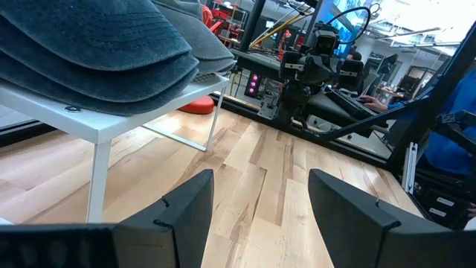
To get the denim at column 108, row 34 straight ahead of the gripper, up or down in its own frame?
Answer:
Up.
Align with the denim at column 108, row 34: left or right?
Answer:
Left.
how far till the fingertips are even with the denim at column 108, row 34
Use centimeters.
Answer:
10.3 cm.
